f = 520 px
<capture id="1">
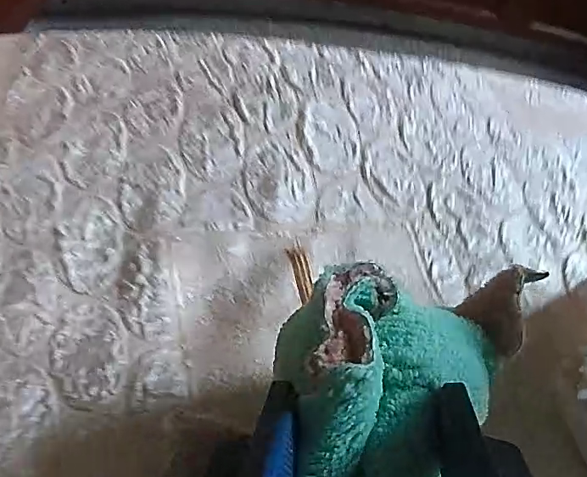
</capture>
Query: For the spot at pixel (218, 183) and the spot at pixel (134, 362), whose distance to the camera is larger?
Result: The spot at pixel (218, 183).
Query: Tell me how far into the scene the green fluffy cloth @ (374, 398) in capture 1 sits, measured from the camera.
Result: 11.4 cm.
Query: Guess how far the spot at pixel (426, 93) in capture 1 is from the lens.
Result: 27.9 cm.
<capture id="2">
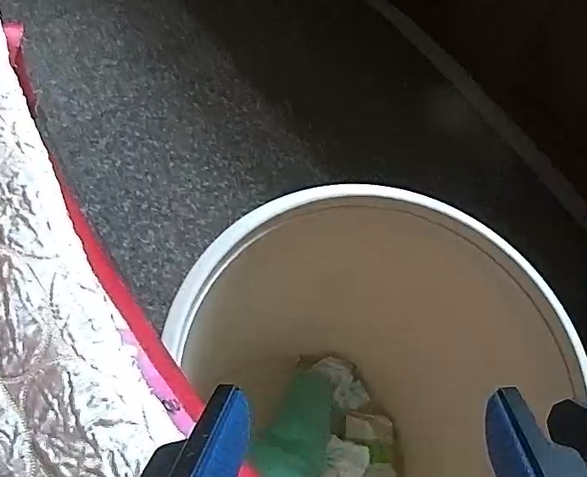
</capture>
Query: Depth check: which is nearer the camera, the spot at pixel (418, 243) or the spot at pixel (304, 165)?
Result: The spot at pixel (418, 243).
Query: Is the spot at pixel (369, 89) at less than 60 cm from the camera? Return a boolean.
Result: False
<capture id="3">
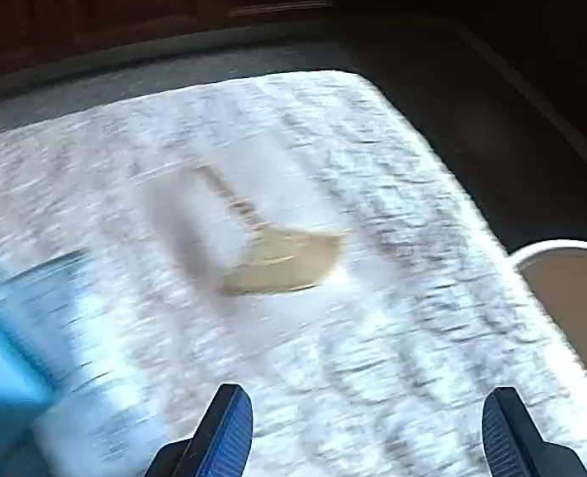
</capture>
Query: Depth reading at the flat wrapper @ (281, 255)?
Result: 27.9 cm.
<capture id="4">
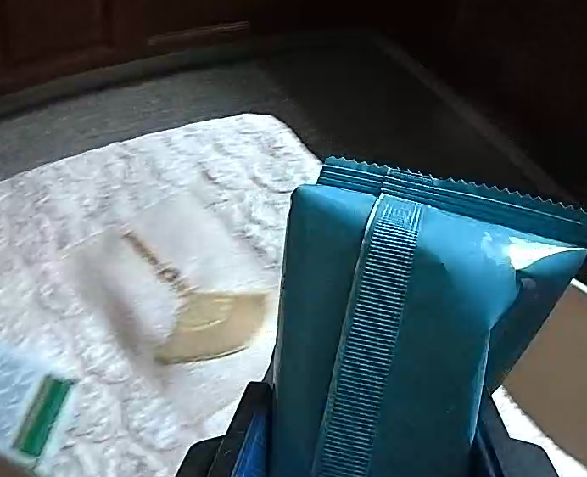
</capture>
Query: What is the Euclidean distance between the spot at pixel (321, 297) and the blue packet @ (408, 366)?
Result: 2.1 cm.
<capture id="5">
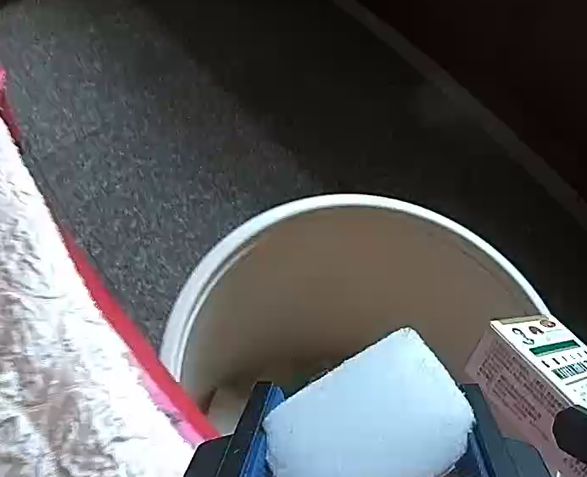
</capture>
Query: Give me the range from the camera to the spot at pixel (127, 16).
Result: 112.0 cm.
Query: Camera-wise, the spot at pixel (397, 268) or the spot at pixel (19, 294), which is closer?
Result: The spot at pixel (19, 294).
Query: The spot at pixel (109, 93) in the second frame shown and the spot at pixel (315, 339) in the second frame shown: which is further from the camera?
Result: The spot at pixel (109, 93) in the second frame shown.
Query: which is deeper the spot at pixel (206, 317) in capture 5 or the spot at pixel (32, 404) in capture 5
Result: The spot at pixel (206, 317) in capture 5.
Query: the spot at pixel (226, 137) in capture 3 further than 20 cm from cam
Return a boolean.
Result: True
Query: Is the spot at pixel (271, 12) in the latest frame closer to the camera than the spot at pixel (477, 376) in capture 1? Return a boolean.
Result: False
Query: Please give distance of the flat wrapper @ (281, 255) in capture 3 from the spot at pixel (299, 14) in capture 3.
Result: 127.4 cm.
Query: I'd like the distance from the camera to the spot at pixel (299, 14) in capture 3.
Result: 138.2 cm.
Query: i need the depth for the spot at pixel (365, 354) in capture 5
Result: 10.5 cm.
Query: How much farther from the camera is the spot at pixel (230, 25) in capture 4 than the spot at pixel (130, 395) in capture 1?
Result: 121.2 cm.
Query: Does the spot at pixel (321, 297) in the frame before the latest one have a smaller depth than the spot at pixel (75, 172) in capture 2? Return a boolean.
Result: True
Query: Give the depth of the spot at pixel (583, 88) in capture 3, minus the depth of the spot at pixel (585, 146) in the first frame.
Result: 92.5 cm.
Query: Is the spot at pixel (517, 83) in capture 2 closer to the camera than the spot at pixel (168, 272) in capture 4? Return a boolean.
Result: False
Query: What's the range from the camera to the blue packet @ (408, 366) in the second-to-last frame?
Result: 9.2 cm.
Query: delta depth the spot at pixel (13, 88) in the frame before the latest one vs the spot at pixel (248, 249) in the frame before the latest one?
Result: 82.1 cm.
